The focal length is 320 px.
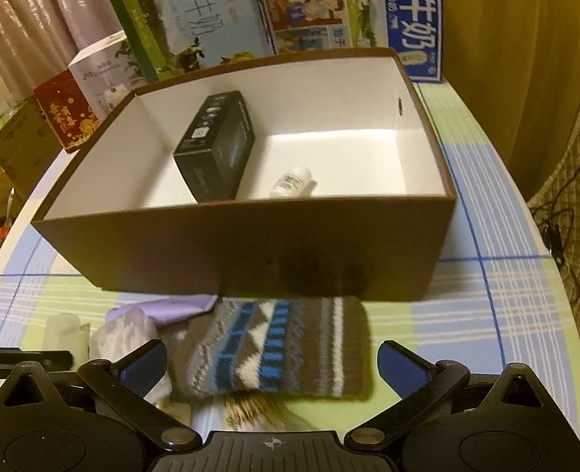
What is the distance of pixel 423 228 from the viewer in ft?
0.602

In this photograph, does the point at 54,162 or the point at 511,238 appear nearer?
the point at 511,238

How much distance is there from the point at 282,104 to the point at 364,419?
358 millimetres

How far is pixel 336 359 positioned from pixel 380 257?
7.5 centimetres

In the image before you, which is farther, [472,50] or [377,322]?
[472,50]

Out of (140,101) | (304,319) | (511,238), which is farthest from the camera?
(140,101)

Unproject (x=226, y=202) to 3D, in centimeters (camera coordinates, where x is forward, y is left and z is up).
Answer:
(18.7, 3.7, 2.0)

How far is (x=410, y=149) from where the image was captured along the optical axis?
299mm

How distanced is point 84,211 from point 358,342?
0.304 meters

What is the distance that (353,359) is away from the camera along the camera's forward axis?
0.683ft

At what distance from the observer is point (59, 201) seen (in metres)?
0.267

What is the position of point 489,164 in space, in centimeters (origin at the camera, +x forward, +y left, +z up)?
(34.0, -24.7, 9.3)

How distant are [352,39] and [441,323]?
0.439 metres

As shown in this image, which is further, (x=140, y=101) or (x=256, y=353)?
(x=140, y=101)

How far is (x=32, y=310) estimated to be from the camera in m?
0.320

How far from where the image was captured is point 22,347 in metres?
0.284

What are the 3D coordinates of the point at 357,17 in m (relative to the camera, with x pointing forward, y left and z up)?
(0.412, -0.108, 0.342)

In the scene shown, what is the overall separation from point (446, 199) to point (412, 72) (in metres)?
0.420

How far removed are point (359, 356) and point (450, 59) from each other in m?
0.613

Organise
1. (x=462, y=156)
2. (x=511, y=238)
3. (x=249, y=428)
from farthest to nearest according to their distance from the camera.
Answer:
(x=462, y=156) > (x=511, y=238) > (x=249, y=428)

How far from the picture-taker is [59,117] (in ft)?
1.625

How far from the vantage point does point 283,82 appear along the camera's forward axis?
0.363 m

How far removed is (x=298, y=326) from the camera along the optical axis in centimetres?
22.5
